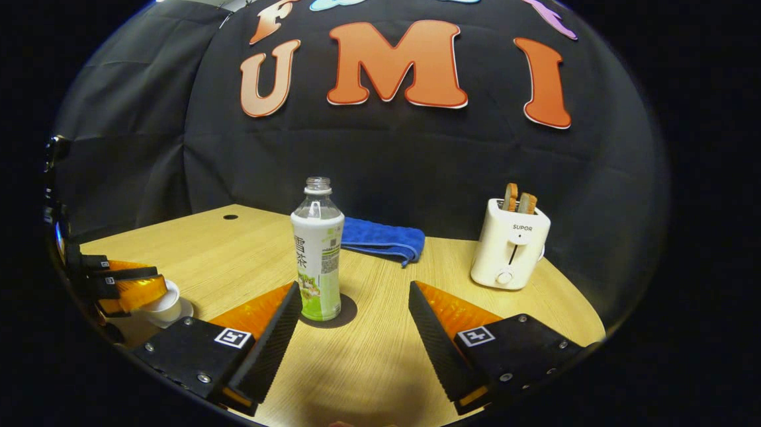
Q1. Please say whether the bottle at pixel (316, 216) is narrow enough for gripper fingers that open to 0.1 metres. Yes or no?
A1. Yes

Q2. Considering only the image's vertical axis, to reach the dark round coaster at pixel (346, 316), which way does the bottle at pixel (316, 216) need to move?
A2. Down

Q3. On screen, must the dark round coaster at pixel (346, 316) move down or up to reach the blue towel at pixel (369, 237)?
A3. Up

Q4. Relative to the bottle at pixel (316, 216), is the blue towel at pixel (369, 237) closer to or farther from the camera?
A4. Farther

Q5. i need to know: does the dark round coaster at pixel (346, 316) go farther from the camera or closer to the camera when it's moved to the blue towel at pixel (369, 237)?
A5. Farther

